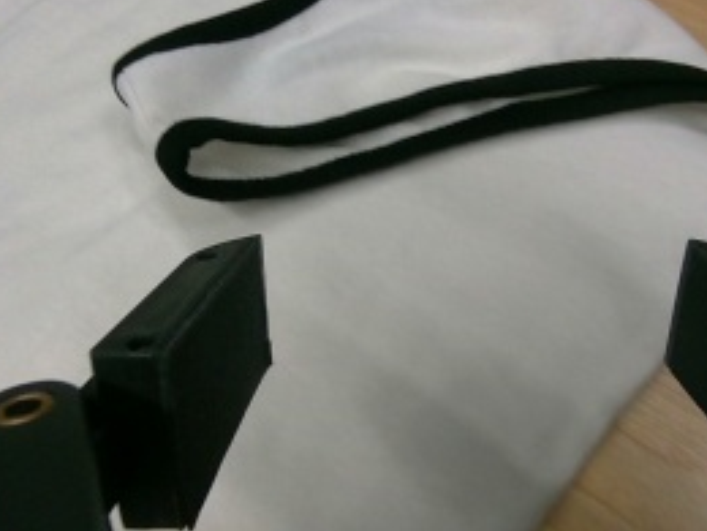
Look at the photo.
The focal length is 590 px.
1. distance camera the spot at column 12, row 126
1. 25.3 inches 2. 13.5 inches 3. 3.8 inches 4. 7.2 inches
4
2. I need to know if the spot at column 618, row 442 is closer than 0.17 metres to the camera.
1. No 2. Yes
2
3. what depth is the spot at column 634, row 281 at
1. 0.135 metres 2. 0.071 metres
1
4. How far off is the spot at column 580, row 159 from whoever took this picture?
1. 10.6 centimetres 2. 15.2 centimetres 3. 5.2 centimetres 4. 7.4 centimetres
2
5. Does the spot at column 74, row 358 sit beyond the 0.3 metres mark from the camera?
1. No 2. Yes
1
